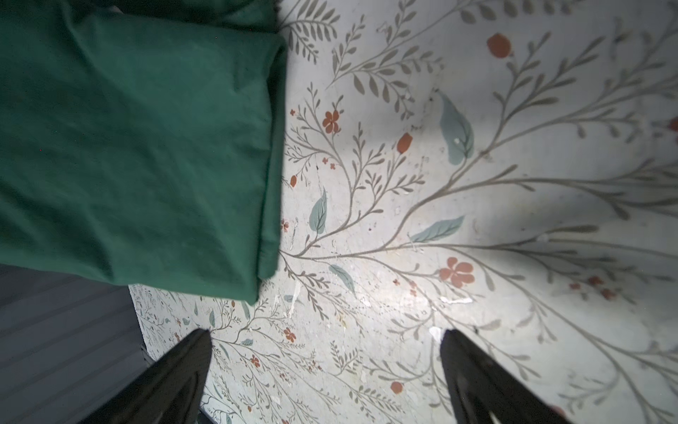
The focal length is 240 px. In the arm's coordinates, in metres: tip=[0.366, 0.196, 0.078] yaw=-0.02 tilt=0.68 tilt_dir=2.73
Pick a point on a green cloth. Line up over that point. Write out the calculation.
Green cloth: pixel (142, 99)
Where the gripper would land: (389, 273)
Gap right in the image ≈ -0.162 m
Gap up in the image ≈ 0.102 m
Image right, in the arm's axes = (cos(yaw), sin(yaw)) = (cos(-0.02), sin(-0.02)) = (1.000, -0.020)
Image up, in the arm's axes = (-sin(yaw), cos(yaw)) = (0.020, 1.000)
Move = gap right · image right + gap up · image up = -0.162 · (1.000, -0.020) + 0.102 · (0.020, 1.000) = (-0.160, 0.105) m
Target = tip + move = (0.366, 0.196) + (-0.160, 0.105) = (0.206, 0.301) m
Length of the move = √((-0.160)² + 0.105²) = 0.191 m
Lined up already (within 0.02 m)? 0.191 ≥ 0.02, so no
